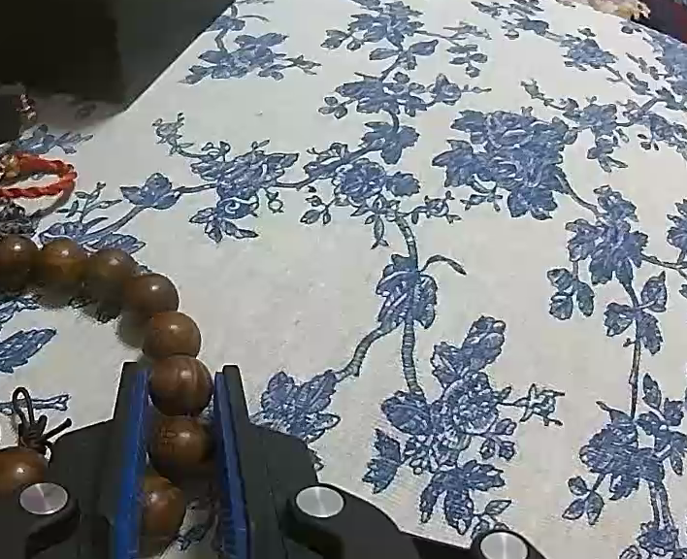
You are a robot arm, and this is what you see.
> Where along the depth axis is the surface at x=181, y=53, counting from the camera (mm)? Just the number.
230
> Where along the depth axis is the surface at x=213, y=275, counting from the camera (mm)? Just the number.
157
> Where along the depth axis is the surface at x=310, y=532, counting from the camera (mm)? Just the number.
77
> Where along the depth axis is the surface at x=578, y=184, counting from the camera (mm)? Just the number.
206
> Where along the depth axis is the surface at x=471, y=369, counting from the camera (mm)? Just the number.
150
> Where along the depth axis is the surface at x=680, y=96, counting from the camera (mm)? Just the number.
272
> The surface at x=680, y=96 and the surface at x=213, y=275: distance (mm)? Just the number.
264
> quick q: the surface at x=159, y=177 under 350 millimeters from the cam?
yes
